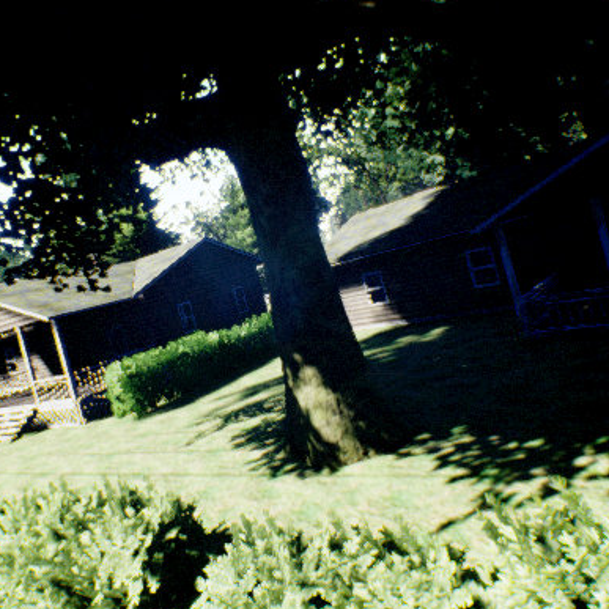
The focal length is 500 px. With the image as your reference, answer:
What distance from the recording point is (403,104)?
107 ft

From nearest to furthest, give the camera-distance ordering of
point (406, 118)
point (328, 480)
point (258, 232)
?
point (328, 480) < point (258, 232) < point (406, 118)

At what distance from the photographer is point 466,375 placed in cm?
1398

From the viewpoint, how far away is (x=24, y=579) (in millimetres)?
6798

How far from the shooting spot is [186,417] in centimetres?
1665

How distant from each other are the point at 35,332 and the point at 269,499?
23.9 meters

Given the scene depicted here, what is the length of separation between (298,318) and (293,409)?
80.1 inches

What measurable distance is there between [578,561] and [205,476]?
8283 mm

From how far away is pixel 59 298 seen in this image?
20.6m

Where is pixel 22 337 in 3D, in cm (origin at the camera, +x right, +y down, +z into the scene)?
(-1200, 139, 2017)

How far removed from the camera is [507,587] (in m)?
4.16

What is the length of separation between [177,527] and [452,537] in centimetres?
360

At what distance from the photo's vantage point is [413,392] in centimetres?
1359

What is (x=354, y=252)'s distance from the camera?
23.8 m

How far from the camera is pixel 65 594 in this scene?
21.7ft

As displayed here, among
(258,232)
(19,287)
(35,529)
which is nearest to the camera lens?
(35,529)

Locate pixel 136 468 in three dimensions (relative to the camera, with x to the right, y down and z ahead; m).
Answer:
(-4.39, 4.19, 12.76)

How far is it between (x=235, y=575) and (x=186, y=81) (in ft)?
60.5

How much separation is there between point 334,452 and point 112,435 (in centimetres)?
992

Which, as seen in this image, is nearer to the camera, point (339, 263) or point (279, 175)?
point (279, 175)

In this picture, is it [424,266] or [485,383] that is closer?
[485,383]

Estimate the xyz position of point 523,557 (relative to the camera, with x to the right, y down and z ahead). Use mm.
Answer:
(1851, 2177, 4758)

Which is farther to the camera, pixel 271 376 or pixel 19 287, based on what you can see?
pixel 19 287
